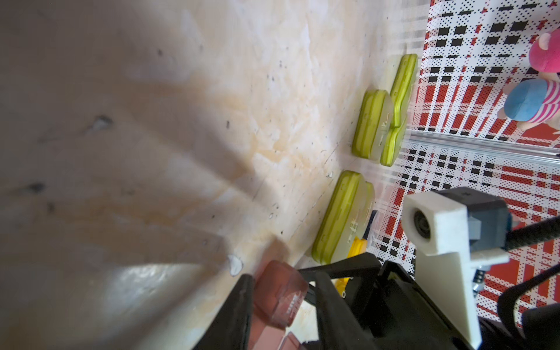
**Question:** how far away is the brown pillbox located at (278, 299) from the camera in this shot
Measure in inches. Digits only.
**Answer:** 4.4

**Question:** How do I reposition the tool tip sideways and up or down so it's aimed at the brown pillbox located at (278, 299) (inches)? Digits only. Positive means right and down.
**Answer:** (-0.1, +0.9)

